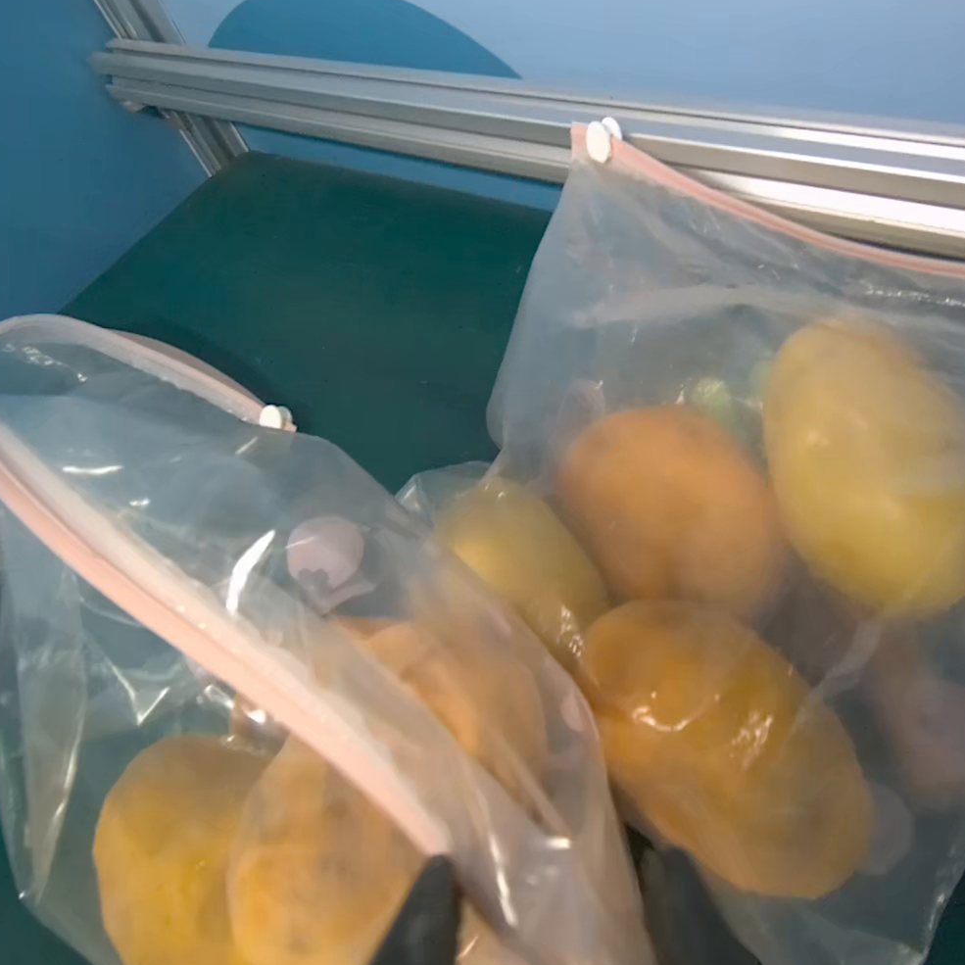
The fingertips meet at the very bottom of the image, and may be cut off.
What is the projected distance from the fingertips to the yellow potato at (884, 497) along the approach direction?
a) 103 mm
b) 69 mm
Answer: a
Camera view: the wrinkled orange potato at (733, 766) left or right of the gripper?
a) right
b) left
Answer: a
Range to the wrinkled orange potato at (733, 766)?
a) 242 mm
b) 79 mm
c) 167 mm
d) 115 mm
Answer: c
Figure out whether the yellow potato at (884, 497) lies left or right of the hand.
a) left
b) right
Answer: b
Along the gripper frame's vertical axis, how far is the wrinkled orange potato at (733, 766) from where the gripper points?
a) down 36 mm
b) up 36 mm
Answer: a
